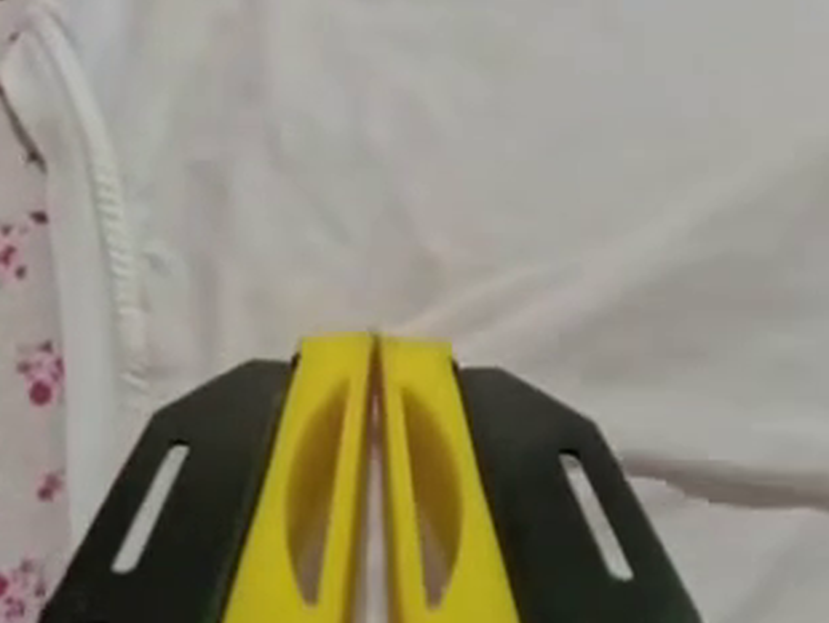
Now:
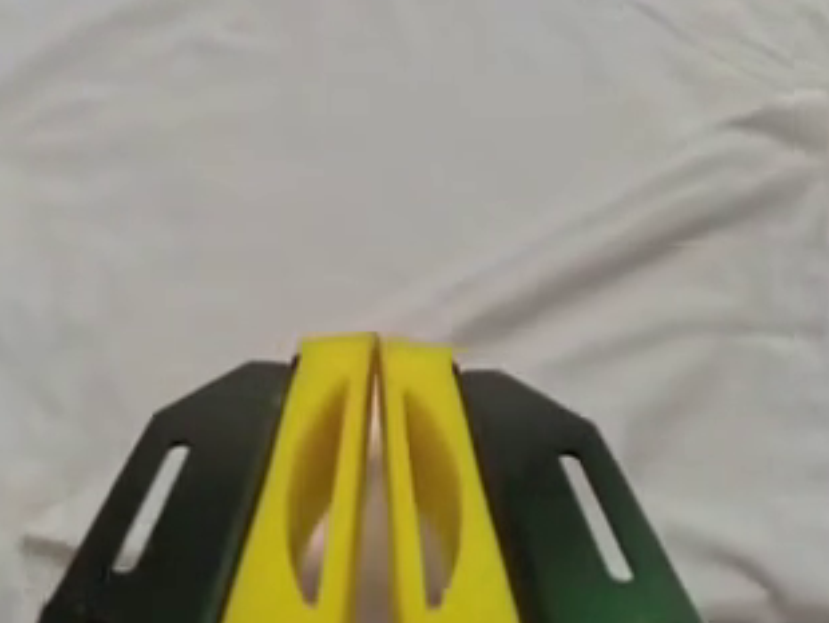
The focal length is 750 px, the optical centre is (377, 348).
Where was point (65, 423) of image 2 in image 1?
[348, 245]
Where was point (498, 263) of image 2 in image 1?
[795, 183]
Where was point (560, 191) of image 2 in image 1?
out of view
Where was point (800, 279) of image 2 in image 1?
out of view
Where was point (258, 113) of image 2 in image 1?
out of view
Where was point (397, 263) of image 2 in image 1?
[700, 160]
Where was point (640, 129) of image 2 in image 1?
out of view
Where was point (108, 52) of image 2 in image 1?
out of view
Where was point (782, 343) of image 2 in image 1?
out of view
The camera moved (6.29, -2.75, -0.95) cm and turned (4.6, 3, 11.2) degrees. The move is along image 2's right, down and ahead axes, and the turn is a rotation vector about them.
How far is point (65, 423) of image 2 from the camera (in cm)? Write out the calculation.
Same point in image 1: (348, 245)
Lens distortion: too large to triangulate
Depth ≈ 18.8 cm
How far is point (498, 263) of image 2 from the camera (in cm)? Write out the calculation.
Same point in image 1: (795, 183)
Lens distortion: too large to triangulate
Depth ≈ 20.7 cm
